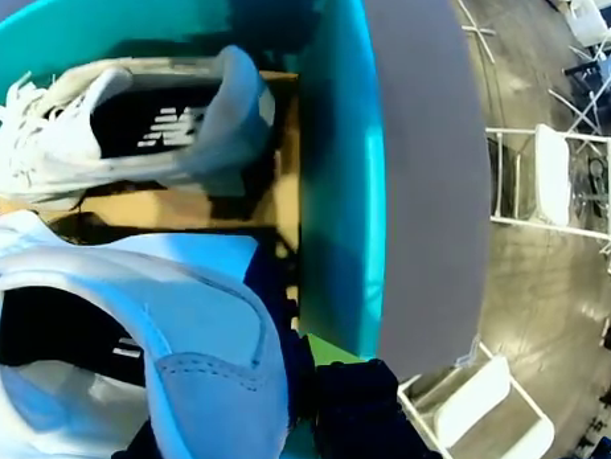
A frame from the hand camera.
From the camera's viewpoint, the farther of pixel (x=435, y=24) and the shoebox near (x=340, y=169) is pixel (x=435, y=24).
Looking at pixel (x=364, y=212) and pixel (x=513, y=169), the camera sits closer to pixel (x=364, y=212).
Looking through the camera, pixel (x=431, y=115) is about 0.265 m away.
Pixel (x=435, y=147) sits 0.269 m from the camera.
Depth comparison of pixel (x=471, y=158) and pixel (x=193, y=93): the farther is pixel (x=471, y=158).
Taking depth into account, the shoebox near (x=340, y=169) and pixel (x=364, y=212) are 0.036 m apart.
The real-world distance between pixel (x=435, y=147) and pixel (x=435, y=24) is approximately 0.181 m.
